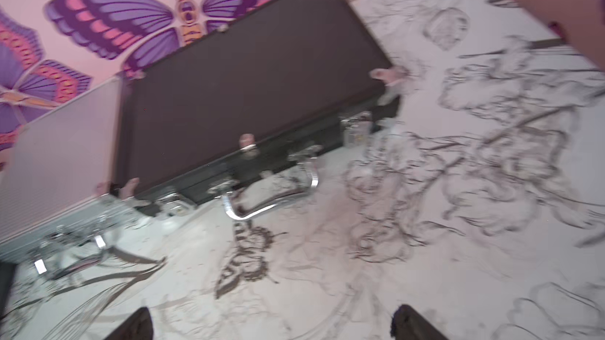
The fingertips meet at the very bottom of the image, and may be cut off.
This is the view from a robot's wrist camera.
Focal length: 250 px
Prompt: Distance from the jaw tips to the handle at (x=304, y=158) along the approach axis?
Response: about 174mm

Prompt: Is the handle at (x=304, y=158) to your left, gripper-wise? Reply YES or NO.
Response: NO

